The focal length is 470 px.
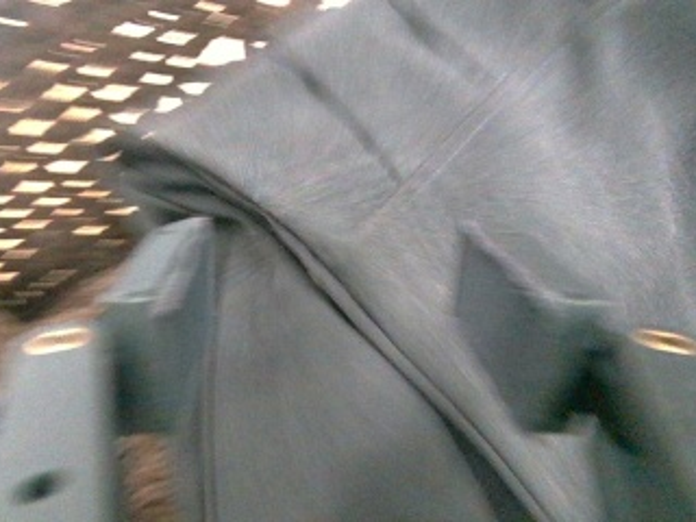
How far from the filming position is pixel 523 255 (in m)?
0.093

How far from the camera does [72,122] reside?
15.0 cm

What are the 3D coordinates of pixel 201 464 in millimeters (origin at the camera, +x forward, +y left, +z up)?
(133, 43, -59)

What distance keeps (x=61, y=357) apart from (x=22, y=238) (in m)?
0.138

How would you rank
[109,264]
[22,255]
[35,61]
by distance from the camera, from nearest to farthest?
[35,61]
[22,255]
[109,264]

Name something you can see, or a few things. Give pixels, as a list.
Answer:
- garment (388, 164)

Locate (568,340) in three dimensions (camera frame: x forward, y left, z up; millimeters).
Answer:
(78, -35, -13)

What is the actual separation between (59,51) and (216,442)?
0.124m

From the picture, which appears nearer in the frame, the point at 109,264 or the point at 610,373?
the point at 610,373

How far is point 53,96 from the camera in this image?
0.455 feet

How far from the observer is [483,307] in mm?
98

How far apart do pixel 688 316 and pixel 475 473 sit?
0.091 metres

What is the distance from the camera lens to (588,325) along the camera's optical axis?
77mm

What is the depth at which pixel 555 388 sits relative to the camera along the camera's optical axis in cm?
8.2

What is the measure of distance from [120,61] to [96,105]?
0.017 m

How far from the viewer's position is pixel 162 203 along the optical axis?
0.566 ft

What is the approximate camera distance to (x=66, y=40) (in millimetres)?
129

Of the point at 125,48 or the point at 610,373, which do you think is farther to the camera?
the point at 125,48
